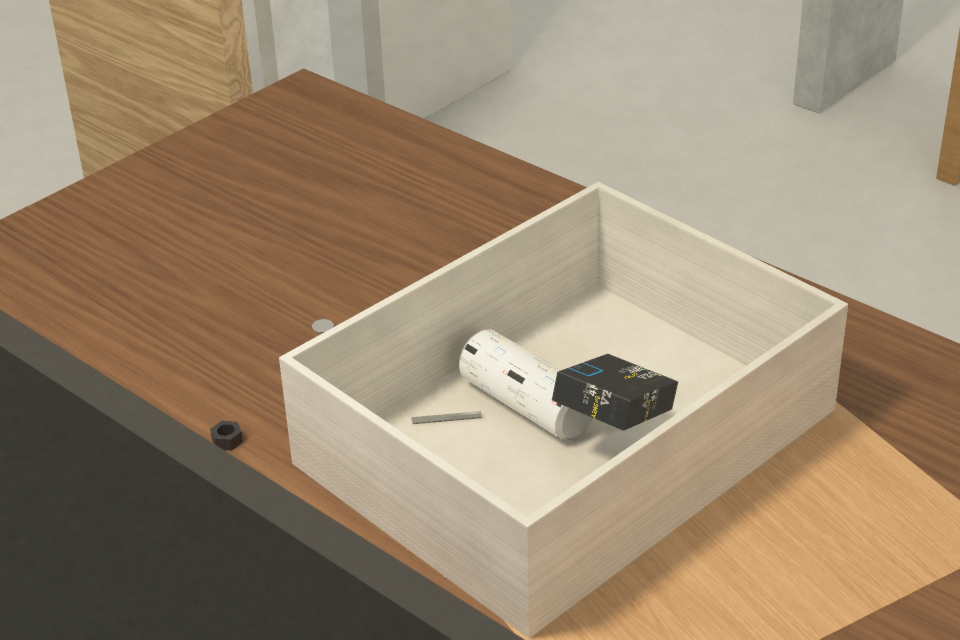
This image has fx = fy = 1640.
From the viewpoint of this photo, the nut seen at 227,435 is 149 centimeters away.
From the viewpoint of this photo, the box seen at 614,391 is 139 centimeters away.
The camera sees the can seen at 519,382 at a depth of 149 centimeters.
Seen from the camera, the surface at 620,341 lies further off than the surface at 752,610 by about 29 centimeters.
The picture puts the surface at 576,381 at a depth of 141 centimeters.
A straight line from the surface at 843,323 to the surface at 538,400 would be 28 centimeters long.
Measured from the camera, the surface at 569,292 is 166 centimeters away.
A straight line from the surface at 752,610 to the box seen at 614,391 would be 22 centimeters long.
